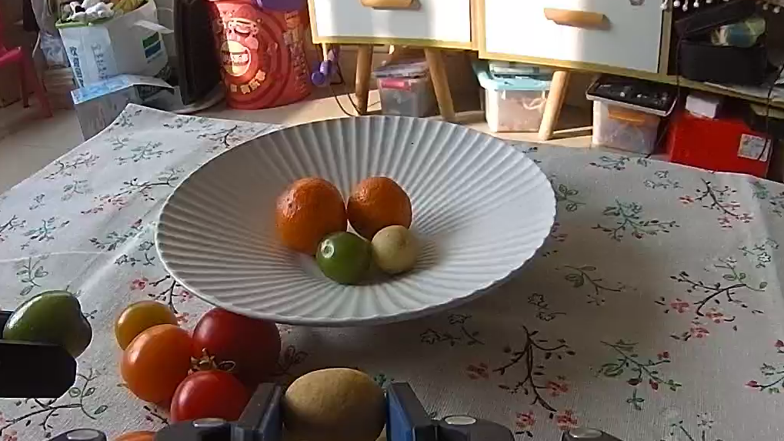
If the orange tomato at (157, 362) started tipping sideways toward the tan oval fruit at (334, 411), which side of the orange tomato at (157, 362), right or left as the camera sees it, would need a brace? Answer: right
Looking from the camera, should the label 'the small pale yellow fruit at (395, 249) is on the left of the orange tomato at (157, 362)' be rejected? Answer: yes
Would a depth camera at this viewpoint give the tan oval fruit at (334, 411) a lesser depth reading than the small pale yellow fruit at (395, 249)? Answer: yes
